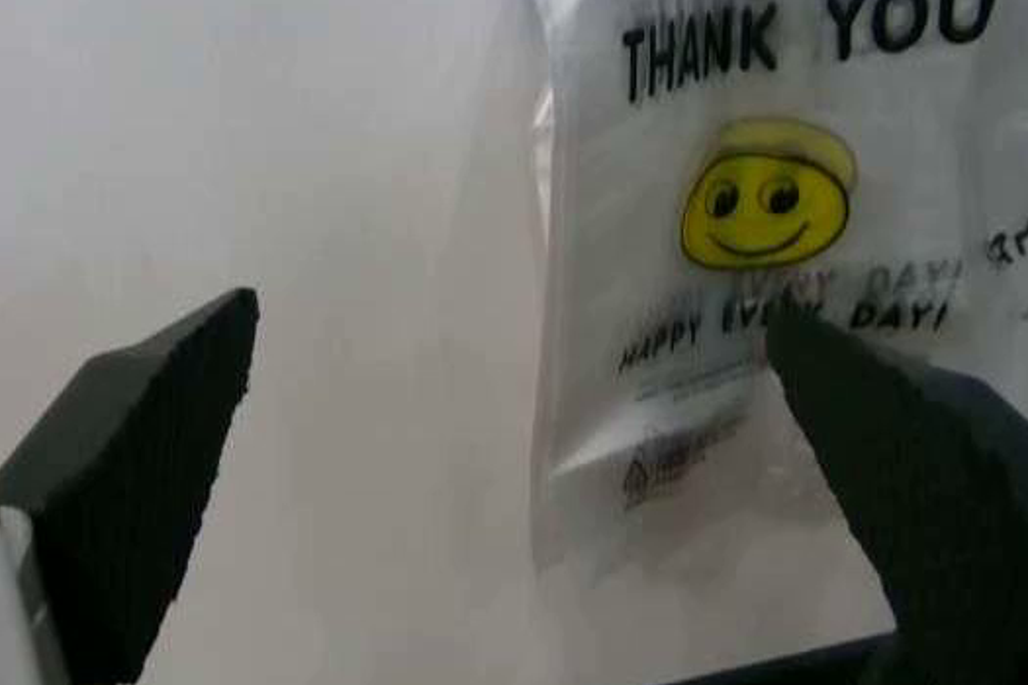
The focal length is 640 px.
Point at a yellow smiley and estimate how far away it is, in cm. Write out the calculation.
Location: (770, 204)
Edges: (690, 194), (848, 194)
Apparent span = 848 - 690 = 158 px
Actual span ≈ 9.8 cm
Depth = focal length · actual span / apparent span = 640 · 9.8 / 158 = 39.7 cm
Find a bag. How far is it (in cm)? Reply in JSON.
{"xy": [764, 22], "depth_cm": 39.2}
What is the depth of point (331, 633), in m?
0.499
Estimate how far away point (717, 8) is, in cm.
39.3
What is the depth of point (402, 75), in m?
0.408
